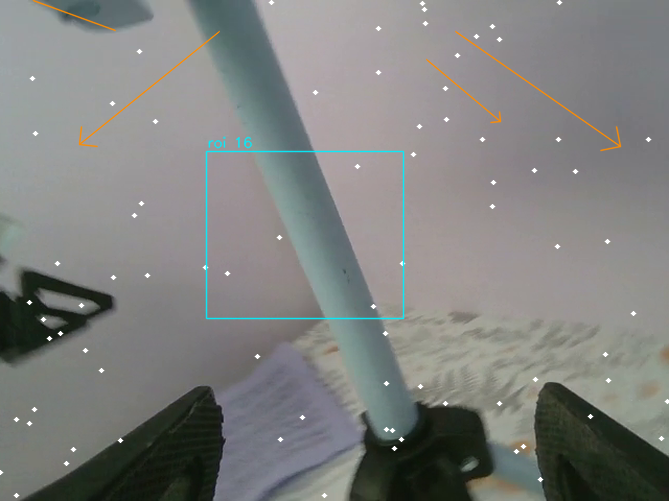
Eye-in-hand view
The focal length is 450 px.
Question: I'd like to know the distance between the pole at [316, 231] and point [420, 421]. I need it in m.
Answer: 0.085 meters

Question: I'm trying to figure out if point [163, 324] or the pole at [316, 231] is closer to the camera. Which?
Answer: the pole at [316, 231]

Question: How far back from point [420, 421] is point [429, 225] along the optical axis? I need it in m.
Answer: 0.516 meters

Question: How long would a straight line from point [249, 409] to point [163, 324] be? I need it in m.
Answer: 0.213 meters

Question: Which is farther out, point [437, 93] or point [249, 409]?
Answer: point [249, 409]

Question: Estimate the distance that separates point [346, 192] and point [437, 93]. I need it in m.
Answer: 0.268 meters

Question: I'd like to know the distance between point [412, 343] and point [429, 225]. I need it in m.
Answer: 0.187 meters

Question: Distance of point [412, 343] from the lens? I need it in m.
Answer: 0.698 meters

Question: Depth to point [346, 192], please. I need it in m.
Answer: 0.792 meters

